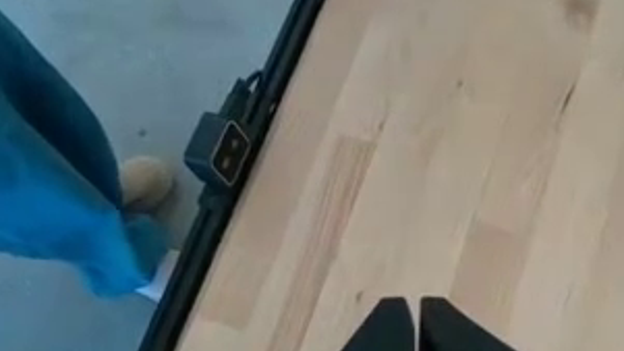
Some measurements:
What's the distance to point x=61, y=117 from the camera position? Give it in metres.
Point x=61, y=117 sits about 1.138 m away.
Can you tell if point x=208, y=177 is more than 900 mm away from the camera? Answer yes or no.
No
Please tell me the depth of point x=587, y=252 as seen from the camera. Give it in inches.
It's roughly 19.2 in from the lens.
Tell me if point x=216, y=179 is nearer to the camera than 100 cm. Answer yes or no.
Yes
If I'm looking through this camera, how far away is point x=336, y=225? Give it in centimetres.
54.2 cm.
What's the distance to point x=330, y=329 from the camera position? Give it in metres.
Somewhere near 0.508 m.
